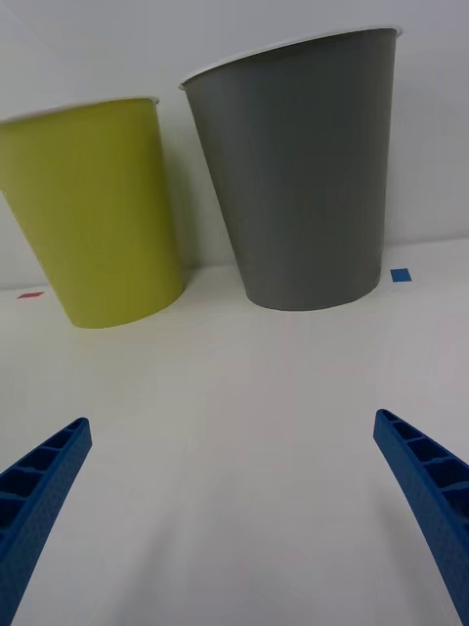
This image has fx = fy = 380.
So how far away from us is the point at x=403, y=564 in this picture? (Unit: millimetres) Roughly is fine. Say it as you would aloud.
One hundred sixty-five millimetres
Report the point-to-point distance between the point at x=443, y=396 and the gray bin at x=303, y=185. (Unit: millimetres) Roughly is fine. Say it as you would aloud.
Two hundred one millimetres
